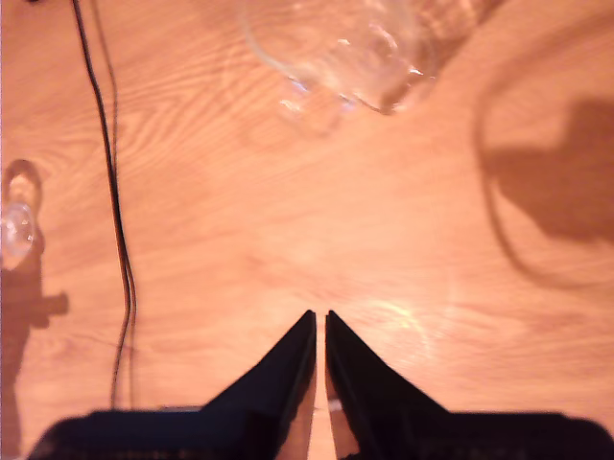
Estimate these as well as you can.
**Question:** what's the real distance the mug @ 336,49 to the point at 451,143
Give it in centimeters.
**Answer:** I get 10.0 centimeters.

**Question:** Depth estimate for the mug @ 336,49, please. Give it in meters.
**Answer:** Approximately 0.288 meters.

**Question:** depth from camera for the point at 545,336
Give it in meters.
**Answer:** 0.241 meters from the camera.

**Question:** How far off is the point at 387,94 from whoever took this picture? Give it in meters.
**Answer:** Approximately 0.274 meters.

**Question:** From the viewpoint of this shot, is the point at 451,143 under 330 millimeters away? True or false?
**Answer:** true

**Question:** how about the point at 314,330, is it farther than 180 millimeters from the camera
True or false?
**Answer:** false

